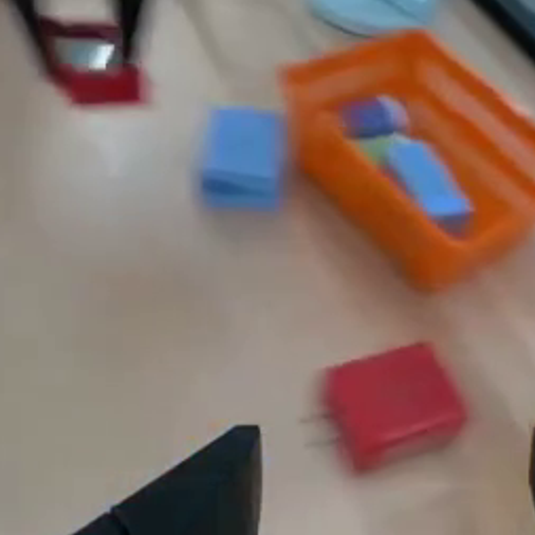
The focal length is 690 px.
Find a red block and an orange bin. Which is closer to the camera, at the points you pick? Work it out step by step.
Red block: at (392, 396), depth ≈ 31.0 cm
Orange bin: at (514, 170), depth ≈ 41.1 cm
Comparison: 31.0 < 41.1
Closer: red block
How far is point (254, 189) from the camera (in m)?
0.382
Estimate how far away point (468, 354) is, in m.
0.364
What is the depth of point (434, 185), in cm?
36.2
